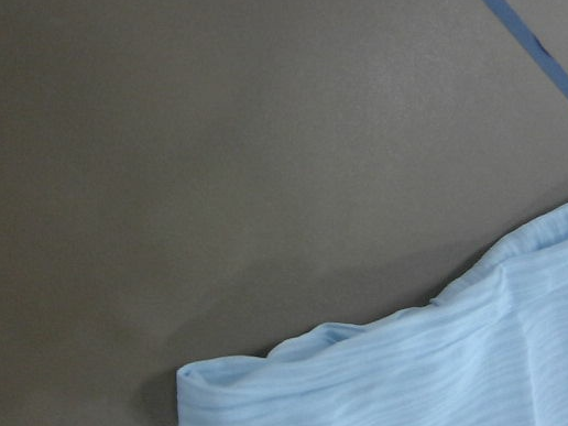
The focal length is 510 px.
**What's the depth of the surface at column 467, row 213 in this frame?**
22.6 centimetres

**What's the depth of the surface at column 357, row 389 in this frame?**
19.7 centimetres

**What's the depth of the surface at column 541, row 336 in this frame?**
24.1 centimetres

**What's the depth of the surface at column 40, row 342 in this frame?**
15.8 centimetres

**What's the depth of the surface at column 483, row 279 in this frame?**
22.7 centimetres

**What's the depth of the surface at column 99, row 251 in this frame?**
16.5 centimetres

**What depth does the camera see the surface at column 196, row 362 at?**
17.2 centimetres

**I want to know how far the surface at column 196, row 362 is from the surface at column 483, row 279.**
13.2 centimetres

